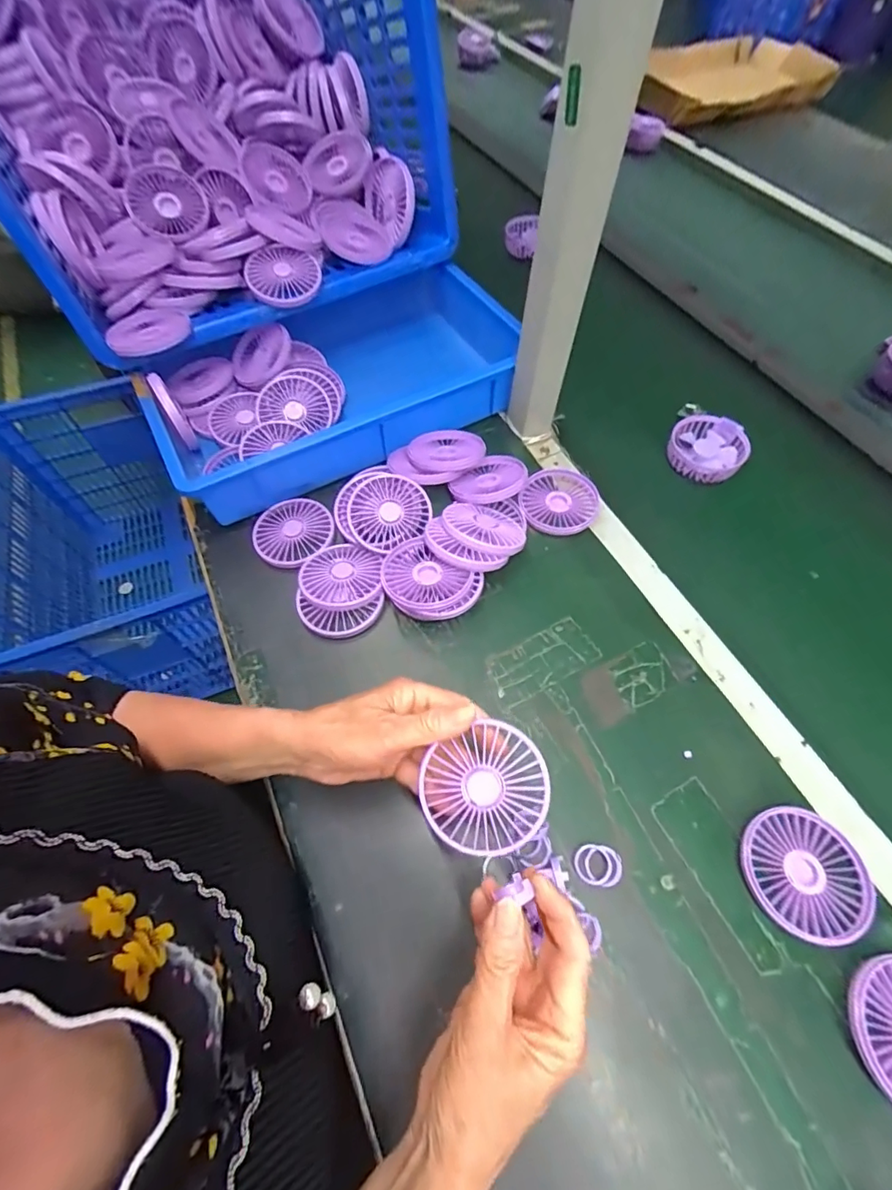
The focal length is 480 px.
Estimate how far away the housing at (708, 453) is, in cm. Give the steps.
Edge pixels: (666, 448), (751, 448)
Physical size ≈ 10.6 cm
Apparent size = 751 − 666 = 85 px
Depth = focal length × physical size ÷ apparent size = 480 × 10.6 ÷ 85 = 59.9 cm
